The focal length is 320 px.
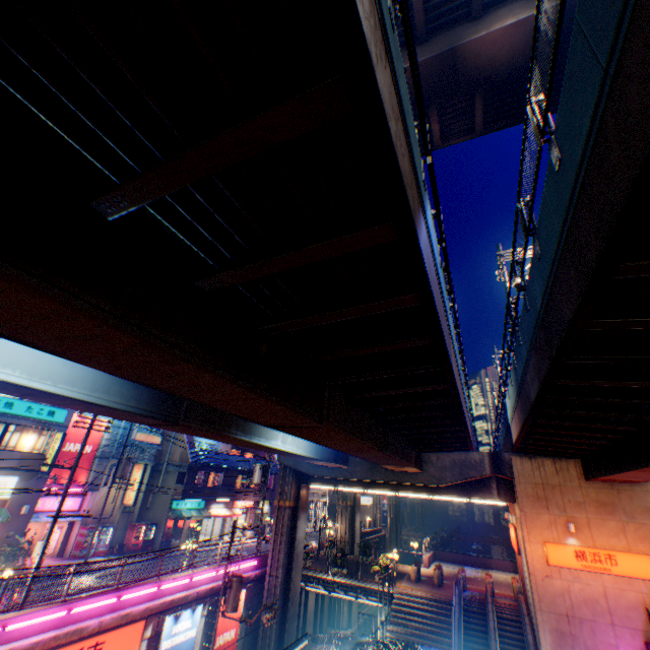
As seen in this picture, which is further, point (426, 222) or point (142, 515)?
point (142, 515)

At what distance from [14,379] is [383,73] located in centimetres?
929

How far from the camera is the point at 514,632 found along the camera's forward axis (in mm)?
19797

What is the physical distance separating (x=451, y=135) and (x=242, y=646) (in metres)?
35.6

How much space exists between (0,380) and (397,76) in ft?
31.5

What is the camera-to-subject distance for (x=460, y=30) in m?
13.8

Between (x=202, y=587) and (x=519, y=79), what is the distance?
32.8 meters

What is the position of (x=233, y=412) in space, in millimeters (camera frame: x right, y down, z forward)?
(-2380, 2274, 8414)

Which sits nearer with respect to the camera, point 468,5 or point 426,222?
point 426,222

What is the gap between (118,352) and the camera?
188 inches

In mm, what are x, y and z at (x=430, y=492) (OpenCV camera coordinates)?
(7368, 11711, 22781)

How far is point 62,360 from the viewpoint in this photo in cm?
815

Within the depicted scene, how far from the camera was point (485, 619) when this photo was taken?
68.2 feet

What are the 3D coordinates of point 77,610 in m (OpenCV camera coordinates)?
(-10.74, 12.42, 14.12)

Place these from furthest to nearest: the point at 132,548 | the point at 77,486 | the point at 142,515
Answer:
the point at 142,515 > the point at 132,548 > the point at 77,486

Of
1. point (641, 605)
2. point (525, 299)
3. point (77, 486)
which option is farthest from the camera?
point (77, 486)

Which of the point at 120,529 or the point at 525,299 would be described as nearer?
the point at 525,299

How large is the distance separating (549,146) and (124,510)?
1447 inches

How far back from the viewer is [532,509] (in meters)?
18.8

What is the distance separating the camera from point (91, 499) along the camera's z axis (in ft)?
86.3

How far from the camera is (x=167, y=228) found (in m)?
4.68

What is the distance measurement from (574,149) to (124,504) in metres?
36.2

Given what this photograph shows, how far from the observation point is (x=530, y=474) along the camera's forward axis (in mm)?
19531
